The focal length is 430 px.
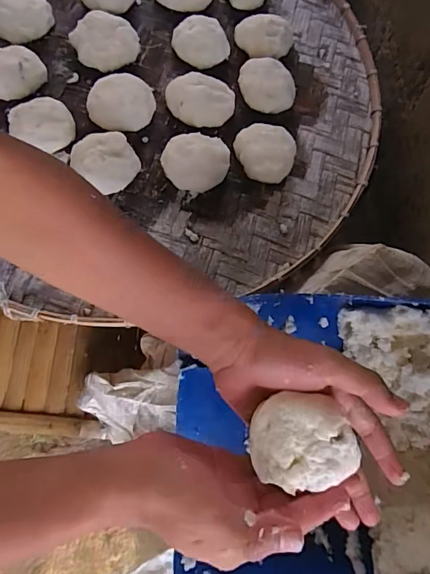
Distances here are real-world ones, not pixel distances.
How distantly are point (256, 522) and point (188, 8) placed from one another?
0.660 m

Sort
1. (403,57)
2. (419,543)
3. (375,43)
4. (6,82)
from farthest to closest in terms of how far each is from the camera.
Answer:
(375,43) → (403,57) → (6,82) → (419,543)

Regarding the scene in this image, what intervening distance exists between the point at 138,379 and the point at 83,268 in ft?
0.886

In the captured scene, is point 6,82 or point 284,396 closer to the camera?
point 284,396

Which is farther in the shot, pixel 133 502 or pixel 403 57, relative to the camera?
pixel 403 57

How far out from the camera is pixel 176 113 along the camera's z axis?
0.548m

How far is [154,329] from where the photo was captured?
34.5 centimetres

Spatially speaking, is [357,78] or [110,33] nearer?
[110,33]

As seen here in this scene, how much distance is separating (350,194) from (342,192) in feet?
0.037

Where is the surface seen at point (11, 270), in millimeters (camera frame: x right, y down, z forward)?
(-235, -28, 509)

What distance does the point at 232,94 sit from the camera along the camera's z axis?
0.567m

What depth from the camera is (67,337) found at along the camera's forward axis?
2.445ft

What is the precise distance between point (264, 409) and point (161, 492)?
8.6cm

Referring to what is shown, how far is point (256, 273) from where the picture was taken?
53.9 centimetres

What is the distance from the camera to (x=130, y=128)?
0.543 m

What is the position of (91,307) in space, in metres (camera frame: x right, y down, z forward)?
(-0.141, 0.015, 0.509)

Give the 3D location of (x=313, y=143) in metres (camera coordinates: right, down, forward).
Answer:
(0.146, -0.219, 0.598)

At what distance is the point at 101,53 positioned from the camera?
535 mm

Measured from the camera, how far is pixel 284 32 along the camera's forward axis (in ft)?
1.948

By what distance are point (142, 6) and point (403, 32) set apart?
41.0cm

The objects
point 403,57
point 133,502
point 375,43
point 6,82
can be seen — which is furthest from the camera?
point 375,43

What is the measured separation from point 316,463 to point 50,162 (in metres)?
0.288

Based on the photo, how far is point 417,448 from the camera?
19.30 inches
